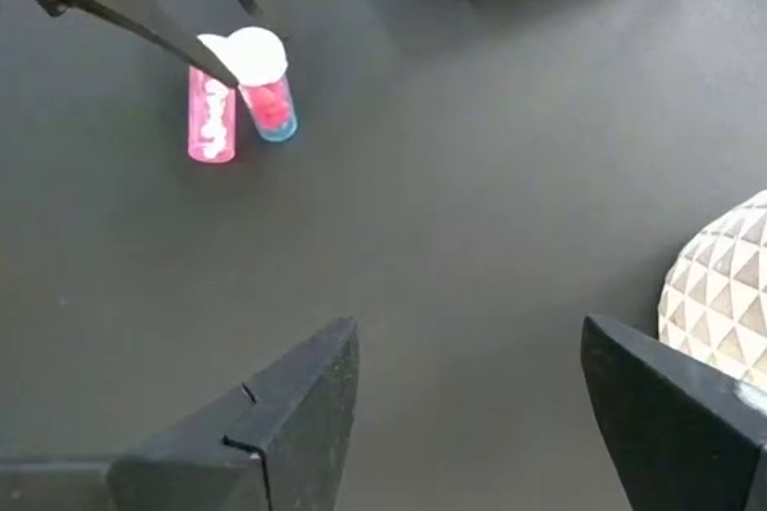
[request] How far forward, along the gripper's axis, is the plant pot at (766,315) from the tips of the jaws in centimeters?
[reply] 7.0 cm
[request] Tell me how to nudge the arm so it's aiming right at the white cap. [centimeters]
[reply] 9.0 cm left, 5.8 cm up
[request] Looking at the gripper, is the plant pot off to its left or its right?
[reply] right
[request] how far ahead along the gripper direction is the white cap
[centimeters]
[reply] 15.0 cm
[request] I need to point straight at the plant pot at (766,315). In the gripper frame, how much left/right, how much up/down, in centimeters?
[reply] 10.6 cm right, 2.8 cm down
